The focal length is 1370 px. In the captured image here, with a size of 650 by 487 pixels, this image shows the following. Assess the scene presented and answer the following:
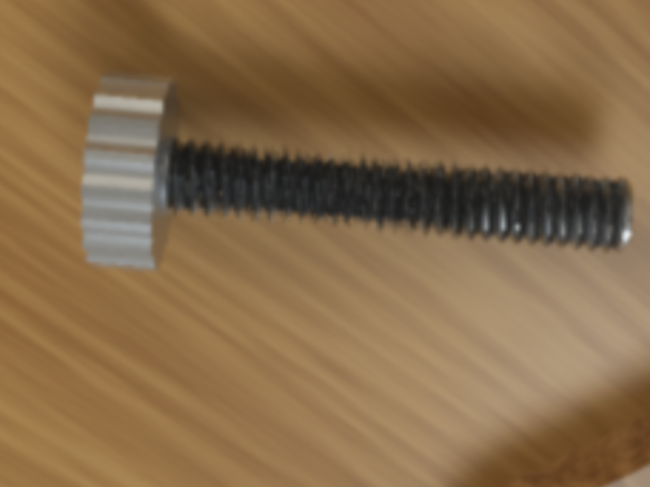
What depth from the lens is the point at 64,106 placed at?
0.217m

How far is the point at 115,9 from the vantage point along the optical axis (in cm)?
21.0

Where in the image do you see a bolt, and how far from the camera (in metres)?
(189, 177), 0.202 metres

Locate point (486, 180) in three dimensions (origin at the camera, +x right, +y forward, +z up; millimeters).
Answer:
(24, 202, 9)

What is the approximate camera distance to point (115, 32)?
0.211m

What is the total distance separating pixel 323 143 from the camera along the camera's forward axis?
0.218m

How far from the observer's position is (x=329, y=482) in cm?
24.8

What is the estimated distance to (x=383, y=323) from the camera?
23.2 centimetres

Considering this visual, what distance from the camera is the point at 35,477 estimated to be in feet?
0.819

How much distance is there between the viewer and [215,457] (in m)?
0.246
